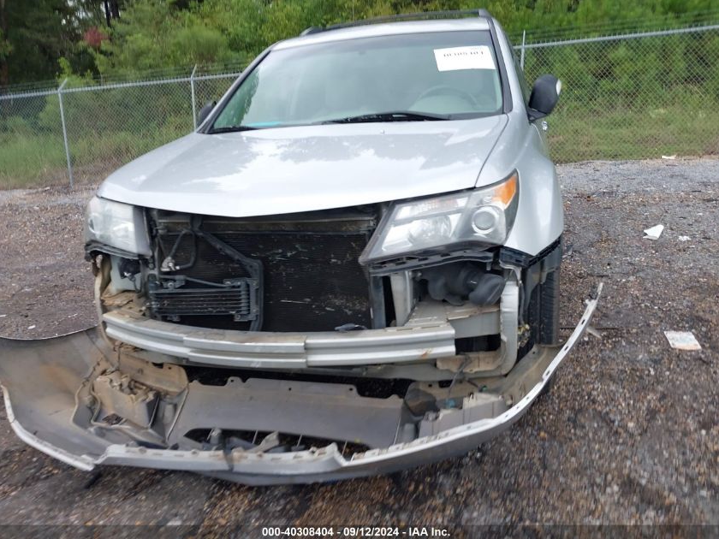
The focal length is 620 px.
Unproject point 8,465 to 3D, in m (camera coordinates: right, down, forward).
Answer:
(-1.70, 0.95, 2.98)

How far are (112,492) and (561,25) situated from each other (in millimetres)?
12351

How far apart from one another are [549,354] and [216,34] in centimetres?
1453

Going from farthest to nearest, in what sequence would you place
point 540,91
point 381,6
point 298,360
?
point 381,6, point 540,91, point 298,360

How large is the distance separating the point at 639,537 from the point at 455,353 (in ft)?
3.05

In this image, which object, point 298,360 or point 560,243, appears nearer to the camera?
point 298,360

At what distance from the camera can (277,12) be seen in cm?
1507

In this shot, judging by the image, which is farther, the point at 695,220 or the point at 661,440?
the point at 695,220

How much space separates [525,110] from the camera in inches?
130

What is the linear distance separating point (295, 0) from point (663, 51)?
345 inches

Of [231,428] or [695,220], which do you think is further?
[695,220]

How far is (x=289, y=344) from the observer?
230cm

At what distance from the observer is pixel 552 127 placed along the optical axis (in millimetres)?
10965

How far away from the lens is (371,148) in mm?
2738

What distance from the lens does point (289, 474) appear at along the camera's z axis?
2.23 m

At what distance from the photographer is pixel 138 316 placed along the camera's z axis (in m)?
2.68

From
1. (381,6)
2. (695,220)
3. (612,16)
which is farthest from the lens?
(381,6)

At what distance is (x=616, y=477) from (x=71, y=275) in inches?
206

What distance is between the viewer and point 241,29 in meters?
15.3

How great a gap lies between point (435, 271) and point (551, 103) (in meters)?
1.64

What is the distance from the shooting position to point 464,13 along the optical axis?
481 centimetres

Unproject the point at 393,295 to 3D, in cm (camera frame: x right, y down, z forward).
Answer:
(13, 10, 240)

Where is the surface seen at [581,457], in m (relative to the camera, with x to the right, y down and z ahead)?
(0.99, 0.83, 2.73)
